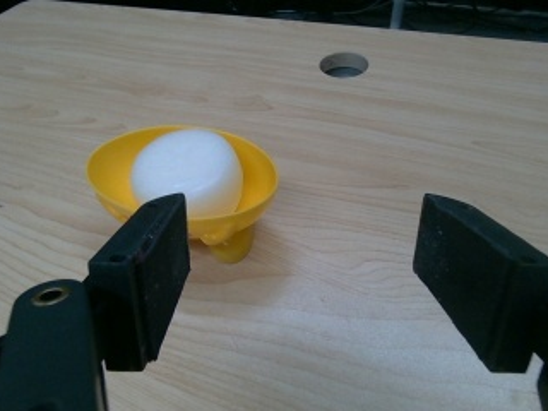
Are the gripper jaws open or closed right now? The gripper is open.
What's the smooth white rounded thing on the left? It looks like an egg or an egg-shaped object.
How much distance lies between the surface at x=178, y=153 and the surface at x=519, y=351, point to point? Around 19.0 cm.
In three-dimensional space, how far apart are the bowl @ x=259, y=182 and the surface at x=76, y=29? Around 44.3 cm.
Work out which of the surface at x=276, y=120 and the surface at x=519, y=351 is closer to the camera. The surface at x=519, y=351.
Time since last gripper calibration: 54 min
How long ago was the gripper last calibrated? It was last calibrated 54 minutes ago.
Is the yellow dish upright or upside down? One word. Upright
How far into the scene is the bowl @ x=259, y=182, counting from the camera? Around 22.9 cm.
